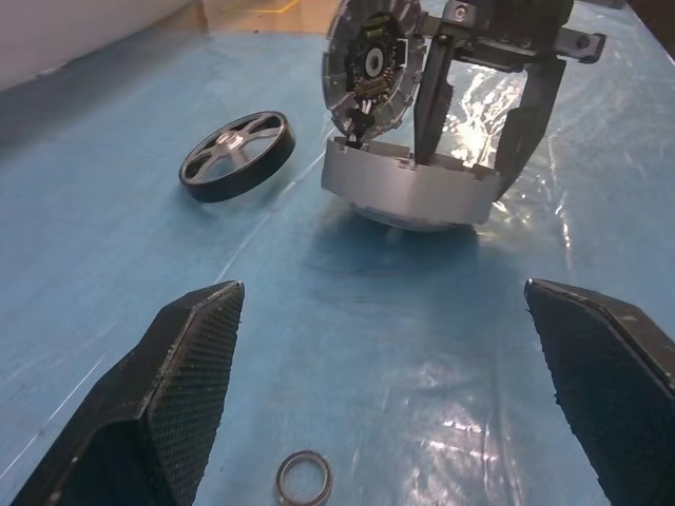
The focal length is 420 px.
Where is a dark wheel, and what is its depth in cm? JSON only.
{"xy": [245, 152], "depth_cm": 27.9}
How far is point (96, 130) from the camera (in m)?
0.40
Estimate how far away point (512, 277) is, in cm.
20.9
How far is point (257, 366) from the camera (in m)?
0.19
